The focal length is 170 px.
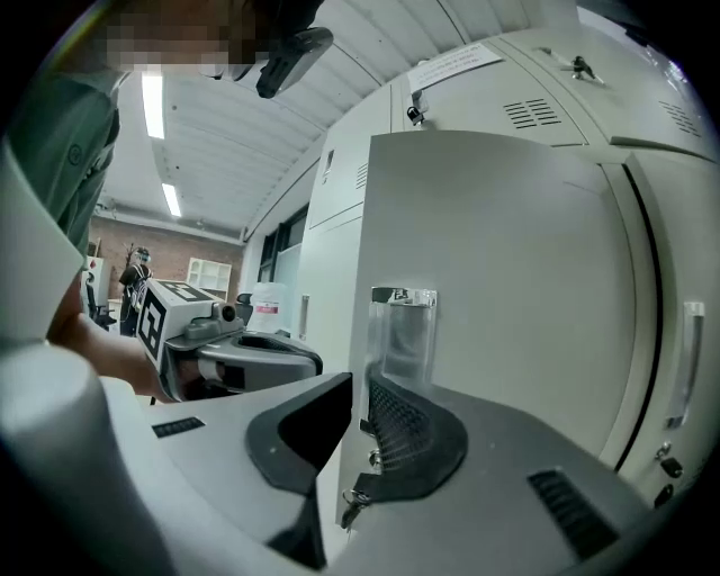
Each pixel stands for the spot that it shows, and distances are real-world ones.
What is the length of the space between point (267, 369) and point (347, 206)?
0.33 m

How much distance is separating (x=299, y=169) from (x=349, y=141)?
1855 mm

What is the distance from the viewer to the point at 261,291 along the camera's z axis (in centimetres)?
137.7

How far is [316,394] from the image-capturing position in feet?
0.25

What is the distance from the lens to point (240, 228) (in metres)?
3.63

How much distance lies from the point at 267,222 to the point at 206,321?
11.396 feet

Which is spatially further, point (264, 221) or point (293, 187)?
point (264, 221)

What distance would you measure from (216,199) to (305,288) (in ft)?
11.89

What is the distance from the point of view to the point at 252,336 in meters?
0.16

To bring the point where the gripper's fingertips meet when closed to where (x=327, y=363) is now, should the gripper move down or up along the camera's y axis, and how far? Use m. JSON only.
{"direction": "down", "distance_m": 0.093}

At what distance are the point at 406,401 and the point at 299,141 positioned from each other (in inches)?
89.98

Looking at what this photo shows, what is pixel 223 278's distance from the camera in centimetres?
345.8

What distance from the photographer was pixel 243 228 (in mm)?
3642

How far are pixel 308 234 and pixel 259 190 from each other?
111.30 inches

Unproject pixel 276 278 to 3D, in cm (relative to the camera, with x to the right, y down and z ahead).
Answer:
(-144.1, -18.1, 271.4)

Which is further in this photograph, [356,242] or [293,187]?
[293,187]

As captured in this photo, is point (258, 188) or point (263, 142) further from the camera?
point (258, 188)

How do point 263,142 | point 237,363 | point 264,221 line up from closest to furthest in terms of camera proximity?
point 237,363 → point 263,142 → point 264,221

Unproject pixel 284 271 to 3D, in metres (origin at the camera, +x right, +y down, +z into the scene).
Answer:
(-1.206, -0.273, 2.527)

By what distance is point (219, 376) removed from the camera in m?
0.11

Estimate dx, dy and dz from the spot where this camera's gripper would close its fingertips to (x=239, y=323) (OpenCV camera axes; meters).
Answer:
(-0.136, -0.013, 0.067)

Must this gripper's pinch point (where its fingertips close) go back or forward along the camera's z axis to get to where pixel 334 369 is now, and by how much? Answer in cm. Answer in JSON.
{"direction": "forward", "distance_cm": 18.8}

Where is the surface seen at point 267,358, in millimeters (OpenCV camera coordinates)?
(-74, 55, 119)

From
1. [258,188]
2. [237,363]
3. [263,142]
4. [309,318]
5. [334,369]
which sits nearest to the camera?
[237,363]

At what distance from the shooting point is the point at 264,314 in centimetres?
137.4

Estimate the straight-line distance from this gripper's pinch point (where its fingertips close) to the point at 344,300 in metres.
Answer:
0.20

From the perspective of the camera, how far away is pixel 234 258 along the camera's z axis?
366.1 cm
